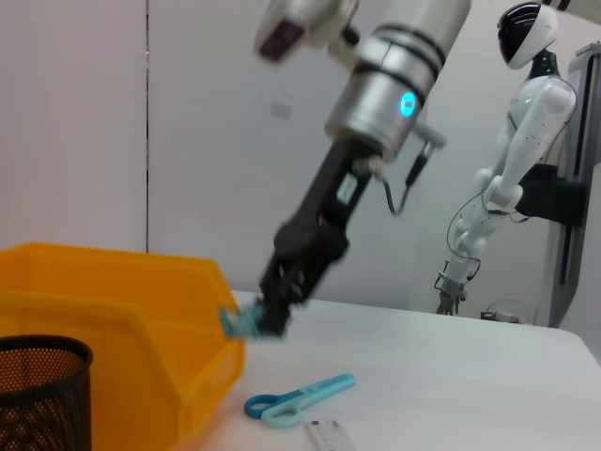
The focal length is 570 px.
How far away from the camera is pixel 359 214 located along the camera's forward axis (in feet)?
2.65

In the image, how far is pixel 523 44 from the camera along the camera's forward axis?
6.015 ft

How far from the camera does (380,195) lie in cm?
80.2

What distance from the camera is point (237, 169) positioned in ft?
2.69

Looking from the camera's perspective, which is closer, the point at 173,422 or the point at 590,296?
the point at 173,422

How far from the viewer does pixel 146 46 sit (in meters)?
0.81

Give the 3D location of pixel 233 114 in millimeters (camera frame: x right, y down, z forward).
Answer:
(-86, -161, 808)

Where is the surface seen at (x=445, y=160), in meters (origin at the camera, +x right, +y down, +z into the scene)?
(0.622, -0.279, 2.357)

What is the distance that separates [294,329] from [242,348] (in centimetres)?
19.7

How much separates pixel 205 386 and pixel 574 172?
68.77 inches

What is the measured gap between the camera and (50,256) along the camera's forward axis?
51.1 centimetres

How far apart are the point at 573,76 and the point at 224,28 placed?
1492 mm

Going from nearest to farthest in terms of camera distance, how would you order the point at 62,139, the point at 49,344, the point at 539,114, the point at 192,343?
the point at 49,344, the point at 192,343, the point at 62,139, the point at 539,114

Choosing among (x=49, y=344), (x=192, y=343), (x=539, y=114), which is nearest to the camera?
(x=49, y=344)

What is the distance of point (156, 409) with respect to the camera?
14.94 inches

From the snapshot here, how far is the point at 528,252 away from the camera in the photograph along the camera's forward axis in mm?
2177

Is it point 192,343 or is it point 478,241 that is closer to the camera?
point 192,343

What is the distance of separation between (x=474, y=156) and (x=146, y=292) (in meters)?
2.04

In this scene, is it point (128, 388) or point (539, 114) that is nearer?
point (128, 388)

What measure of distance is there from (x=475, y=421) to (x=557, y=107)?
1441 millimetres

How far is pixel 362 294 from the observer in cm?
82.8

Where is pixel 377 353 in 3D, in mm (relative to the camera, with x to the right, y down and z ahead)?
(90, 134, 612)

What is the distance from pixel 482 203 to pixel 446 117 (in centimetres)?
60.4
